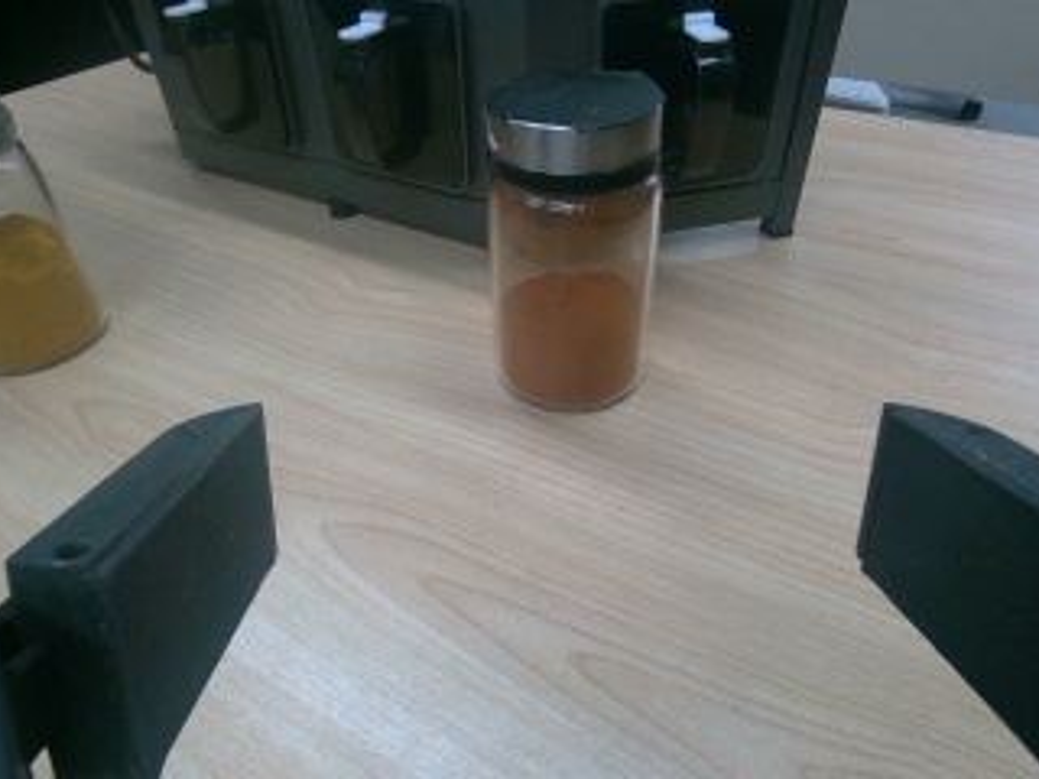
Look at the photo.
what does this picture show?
a jar of reddish-orange powder on a wooden table in front of a dark unit with handled compartments, seen between a gripper's two fingers.
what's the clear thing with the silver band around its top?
a glass jar of powder, probably a spice
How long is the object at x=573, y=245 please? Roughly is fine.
12 centimeters
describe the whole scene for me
a clear jar with a dark-topped lid and reddish-orange powder in it stands on a light wood-grain table, between two dark gripper fingers. behind it is a dark unit with black handled compartments and white tabs. another clear container with yellowish-brown powder is partly cut off at the left.
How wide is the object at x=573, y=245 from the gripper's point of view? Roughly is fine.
6 centimeters
